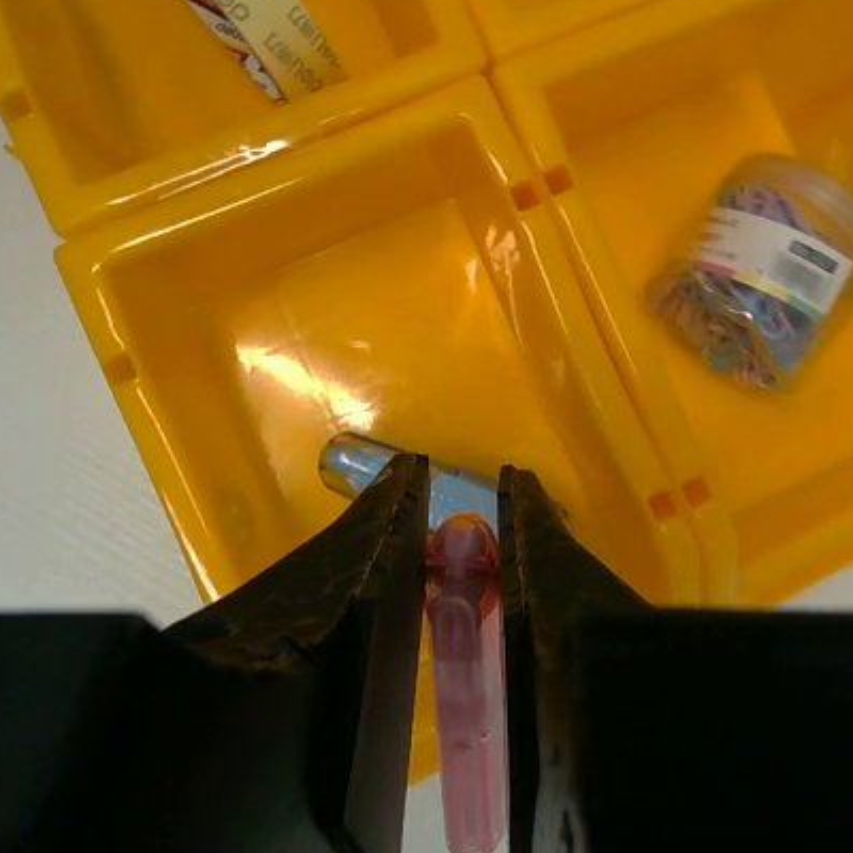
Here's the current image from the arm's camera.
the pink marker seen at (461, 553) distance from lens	139 mm
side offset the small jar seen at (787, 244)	91 mm right
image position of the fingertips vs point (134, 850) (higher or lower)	higher
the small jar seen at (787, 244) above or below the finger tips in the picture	above
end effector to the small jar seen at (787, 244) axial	108 mm
